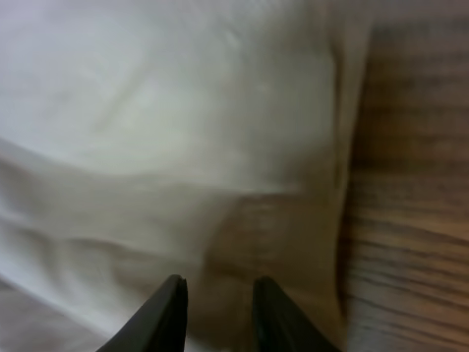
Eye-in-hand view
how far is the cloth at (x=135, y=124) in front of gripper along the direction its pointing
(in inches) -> Still 2.7 in.
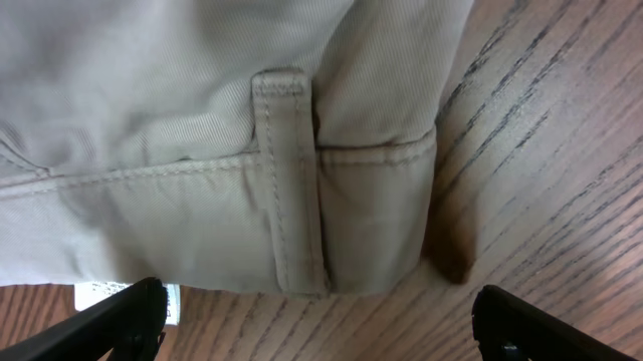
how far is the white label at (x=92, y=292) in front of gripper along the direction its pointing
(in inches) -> Still 0.5 in.
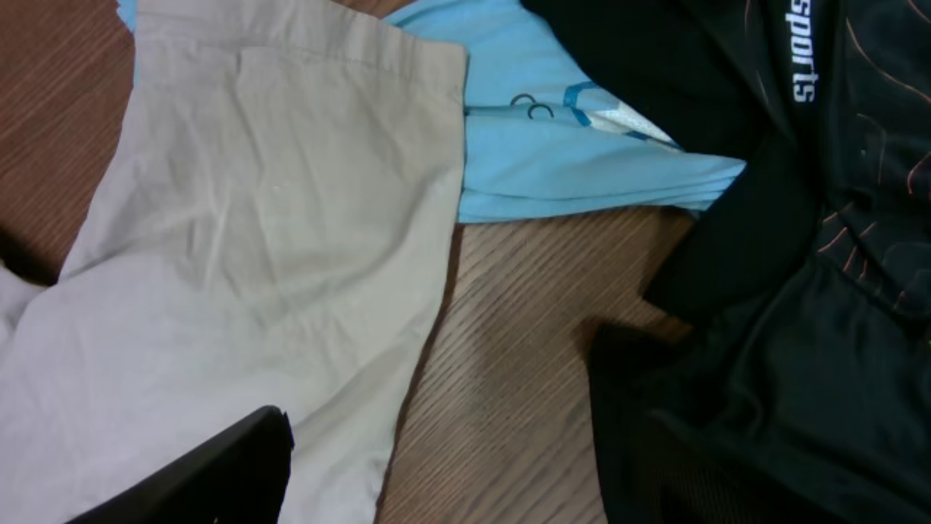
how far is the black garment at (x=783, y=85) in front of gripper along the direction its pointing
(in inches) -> Still 6.5 in.
